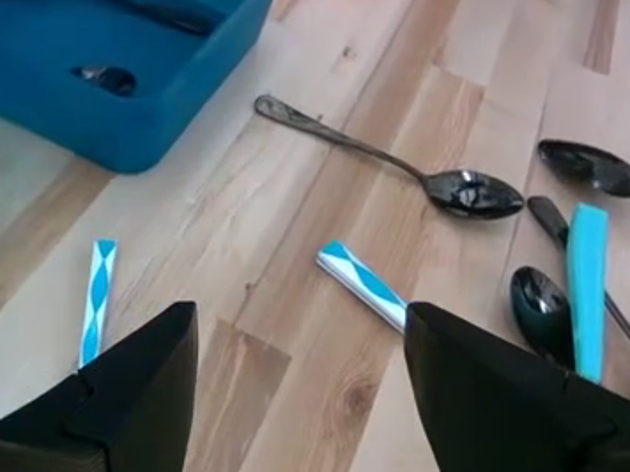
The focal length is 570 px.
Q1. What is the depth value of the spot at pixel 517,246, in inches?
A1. 14.0 in

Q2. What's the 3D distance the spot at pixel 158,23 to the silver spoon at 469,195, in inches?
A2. 9.3 in

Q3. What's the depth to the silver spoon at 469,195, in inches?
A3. 13.8 in

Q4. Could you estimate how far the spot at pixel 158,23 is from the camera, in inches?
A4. 15.1 in

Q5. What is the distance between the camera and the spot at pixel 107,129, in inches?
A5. 11.0 in

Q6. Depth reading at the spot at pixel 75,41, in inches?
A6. 14.1 in

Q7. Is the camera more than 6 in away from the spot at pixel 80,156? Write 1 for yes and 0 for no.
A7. 1

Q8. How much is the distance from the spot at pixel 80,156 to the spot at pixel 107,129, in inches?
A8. 1.7 in

